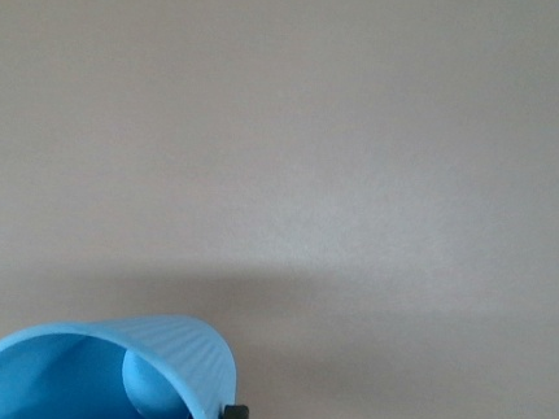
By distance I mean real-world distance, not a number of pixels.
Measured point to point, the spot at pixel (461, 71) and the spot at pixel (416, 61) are 3 cm apart.
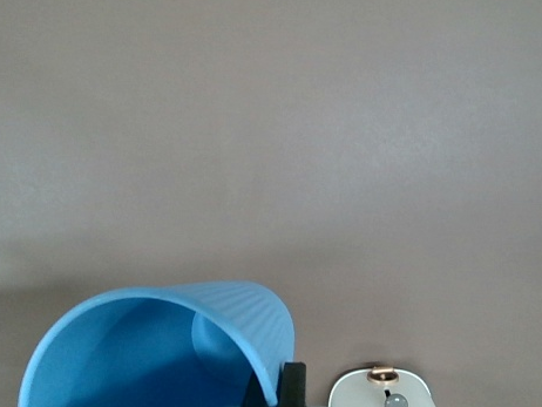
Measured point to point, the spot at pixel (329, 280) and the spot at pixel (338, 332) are 7 cm apart.
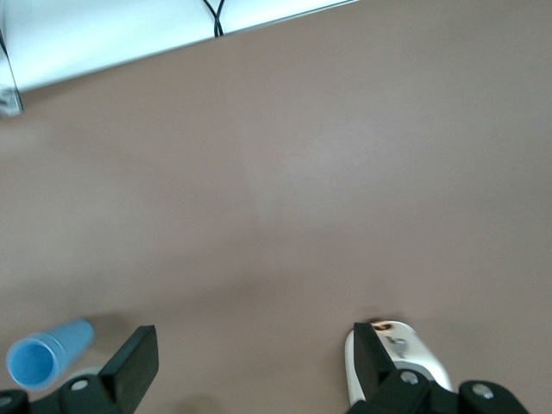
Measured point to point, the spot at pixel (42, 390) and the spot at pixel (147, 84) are 63 cm apart.
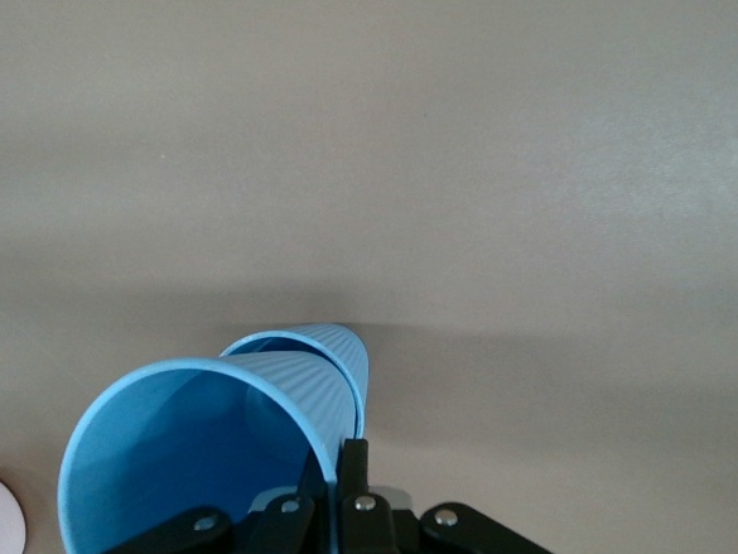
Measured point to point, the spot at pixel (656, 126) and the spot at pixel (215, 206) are 29 cm apart.
